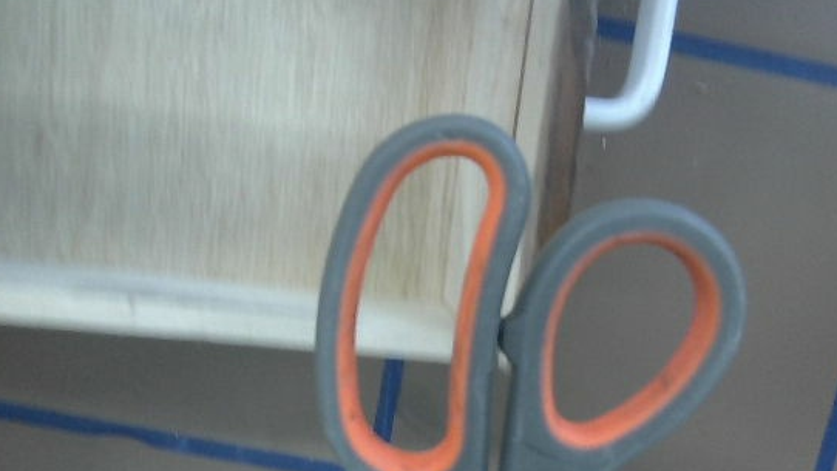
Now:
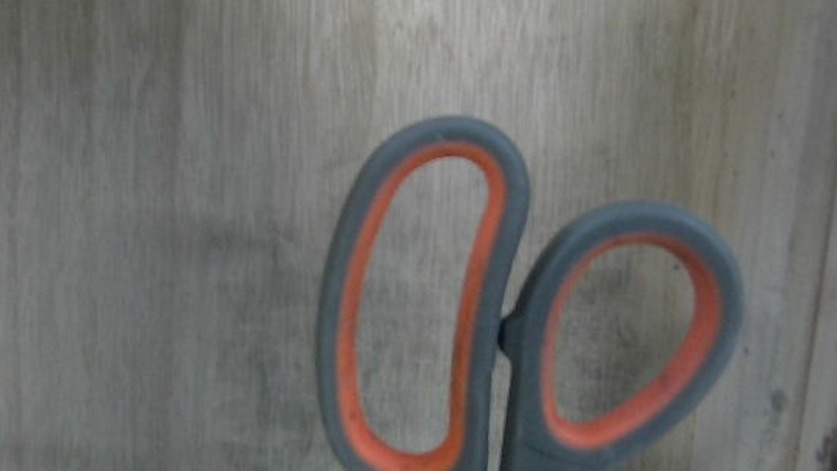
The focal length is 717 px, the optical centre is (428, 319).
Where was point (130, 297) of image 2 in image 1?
out of view
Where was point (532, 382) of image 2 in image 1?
moved
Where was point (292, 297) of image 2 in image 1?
out of view
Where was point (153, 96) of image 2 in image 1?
out of view
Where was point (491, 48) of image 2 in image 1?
out of view
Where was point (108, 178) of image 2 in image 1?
out of view
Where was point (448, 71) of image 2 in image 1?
out of view
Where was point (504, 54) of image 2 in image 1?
out of view
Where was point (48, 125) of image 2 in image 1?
out of view
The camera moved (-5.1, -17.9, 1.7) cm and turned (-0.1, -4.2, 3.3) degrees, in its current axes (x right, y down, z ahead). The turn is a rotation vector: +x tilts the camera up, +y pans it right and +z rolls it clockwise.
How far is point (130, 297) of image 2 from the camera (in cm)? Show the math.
Same point in image 1: out of view, so can't triangulate
Depth by eye ~ 19.8 cm
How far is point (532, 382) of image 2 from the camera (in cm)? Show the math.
Same point in image 1: it moved, so can't triangulate
Depth by eye ~ 13.6 cm
